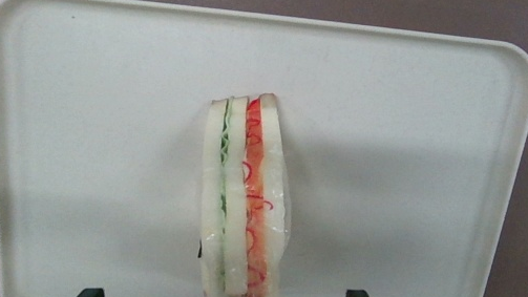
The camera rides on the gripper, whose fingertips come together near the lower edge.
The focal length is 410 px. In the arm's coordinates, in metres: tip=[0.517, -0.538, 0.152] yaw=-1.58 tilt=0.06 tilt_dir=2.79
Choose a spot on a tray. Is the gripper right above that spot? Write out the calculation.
Tray: at (78, 118)
Spot straight below the gripper: (239, 230)
Gap right in the picture ≈ -0.122 m
Gap up in the picture ≈ 0.058 m
Picture right, in the arm's axes = (cos(yaw), sin(yaw)) = (cos(-1.58), sin(-1.58)) = (-0.009, -1.000)
Picture up, in the arm's axes = (-sin(yaw), cos(yaw)) = (1.000, -0.009)
Move = gap right × picture right + gap up × picture up = -0.122 × (-0.009, -1.000) + 0.058 × (1.000, -0.009) = (0.059, 0.121) m
New position = tip + move = (0.517, -0.538) + (0.059, 0.121) = (0.576, -0.417) m
Distance to move = √(0.059² + 0.121²) = 0.135 m
Lined up (within 0.02 m)? 0.135 ≥ 0.02, so no
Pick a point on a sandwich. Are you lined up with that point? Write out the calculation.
Sandwich: at (244, 212)
Spot straight below the gripper: (239, 230)
Gap right in the picture ≈ 0.002 m
Gap up in the picture ≈ 0.008 m
Picture right, in the arm's axes = (cos(yaw), sin(yaw)) = (cos(-1.58), sin(-1.58)) = (-0.009, -1.000)
Picture up, in the arm's axes = (-sin(yaw), cos(yaw)) = (1.000, -0.009)
Move = gap right × picture right + gap up × picture up = 0.002 × (-0.009, -1.000) + 0.008 × (1.000, -0.009) = (0.008, -0.002) m
New position = tip + move = (0.517, -0.538) + (0.008, -0.002) = (0.525, -0.540) m
Distance to move = √(0.008² + (-0.002)²) = 0.008 m
Lined up (within 0.02 m)? 0.008 < 0.02, so yes
